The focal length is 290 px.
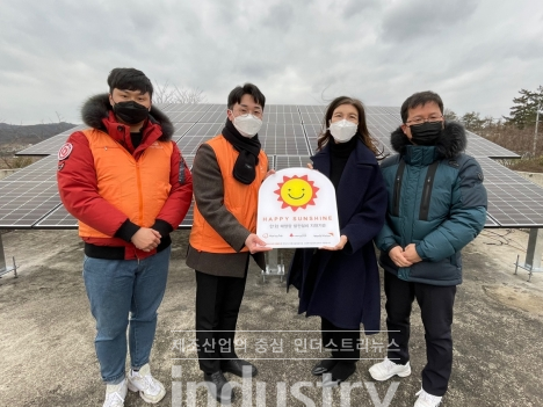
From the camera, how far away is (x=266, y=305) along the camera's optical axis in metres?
3.89

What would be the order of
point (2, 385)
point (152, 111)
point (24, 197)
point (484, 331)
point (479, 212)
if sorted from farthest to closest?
1. point (24, 197)
2. point (484, 331)
3. point (2, 385)
4. point (152, 111)
5. point (479, 212)

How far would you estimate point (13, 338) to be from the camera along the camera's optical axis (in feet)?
11.0

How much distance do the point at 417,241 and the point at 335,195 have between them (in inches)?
26.4

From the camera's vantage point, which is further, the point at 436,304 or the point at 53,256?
the point at 53,256

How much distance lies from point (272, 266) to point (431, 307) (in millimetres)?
2840

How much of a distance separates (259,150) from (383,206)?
3.31 ft

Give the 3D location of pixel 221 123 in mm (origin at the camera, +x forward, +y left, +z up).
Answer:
(7311, 1272, 2062)

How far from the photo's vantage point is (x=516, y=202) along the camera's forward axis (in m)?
4.12

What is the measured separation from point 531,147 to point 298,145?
53.4ft

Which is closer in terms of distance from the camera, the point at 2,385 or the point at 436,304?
the point at 436,304

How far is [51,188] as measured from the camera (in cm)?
467

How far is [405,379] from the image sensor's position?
102 inches

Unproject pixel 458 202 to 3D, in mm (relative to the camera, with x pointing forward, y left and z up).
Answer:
(1904, -1289, 12)

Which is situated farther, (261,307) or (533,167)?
(533,167)

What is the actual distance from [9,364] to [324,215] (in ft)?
11.1

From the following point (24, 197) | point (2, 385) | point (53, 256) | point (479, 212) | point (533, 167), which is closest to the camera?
point (479, 212)

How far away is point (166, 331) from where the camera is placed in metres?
3.41

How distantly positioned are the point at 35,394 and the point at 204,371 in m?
1.45

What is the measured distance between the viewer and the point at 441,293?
2.00 meters

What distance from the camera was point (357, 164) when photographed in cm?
201

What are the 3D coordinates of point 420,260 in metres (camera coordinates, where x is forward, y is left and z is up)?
(1.99, -1.06, -0.40)

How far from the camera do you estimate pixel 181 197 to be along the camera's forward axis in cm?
212
